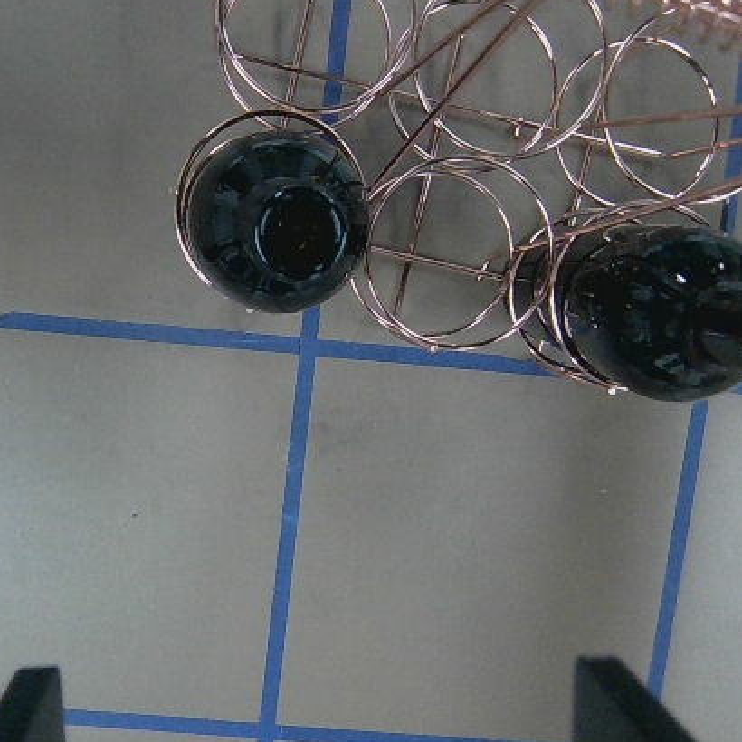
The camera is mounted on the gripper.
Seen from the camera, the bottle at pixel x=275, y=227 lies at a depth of 22 centimeters.
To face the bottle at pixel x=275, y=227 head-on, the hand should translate 1 centimeter left and 9 centimeters up.
